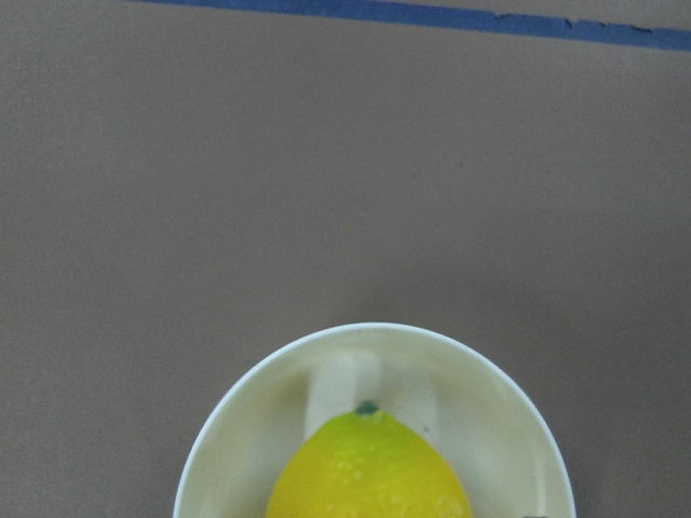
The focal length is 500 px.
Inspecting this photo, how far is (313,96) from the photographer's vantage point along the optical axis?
21.6cm

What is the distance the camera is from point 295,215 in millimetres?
210

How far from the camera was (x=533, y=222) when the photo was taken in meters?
0.211

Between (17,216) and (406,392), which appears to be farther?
(17,216)

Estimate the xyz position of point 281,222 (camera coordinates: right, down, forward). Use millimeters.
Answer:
(-27, -16, 210)

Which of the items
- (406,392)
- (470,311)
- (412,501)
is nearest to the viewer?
(412,501)

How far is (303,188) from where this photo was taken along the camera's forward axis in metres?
0.212

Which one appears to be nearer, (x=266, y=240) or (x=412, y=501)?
(x=412, y=501)

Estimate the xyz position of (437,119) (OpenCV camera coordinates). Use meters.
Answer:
(0.040, -0.061, 0.215)

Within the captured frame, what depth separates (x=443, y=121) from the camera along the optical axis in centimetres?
21.5

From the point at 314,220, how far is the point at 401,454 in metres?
0.098

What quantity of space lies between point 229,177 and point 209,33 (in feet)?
0.212

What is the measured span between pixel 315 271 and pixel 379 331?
2.02 inches

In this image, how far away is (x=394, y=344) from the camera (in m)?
0.173

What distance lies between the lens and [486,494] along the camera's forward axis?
0.179 m

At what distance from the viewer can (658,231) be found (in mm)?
211

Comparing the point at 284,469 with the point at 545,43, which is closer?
the point at 284,469

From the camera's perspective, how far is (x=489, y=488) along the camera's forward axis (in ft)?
0.586

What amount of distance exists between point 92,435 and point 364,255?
131 millimetres

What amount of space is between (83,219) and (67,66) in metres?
0.068

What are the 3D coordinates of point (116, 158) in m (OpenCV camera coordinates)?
(-0.097, -0.044, 0.212)

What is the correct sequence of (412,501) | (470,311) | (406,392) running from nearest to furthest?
(412,501), (406,392), (470,311)

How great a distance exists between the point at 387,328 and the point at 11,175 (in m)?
0.171
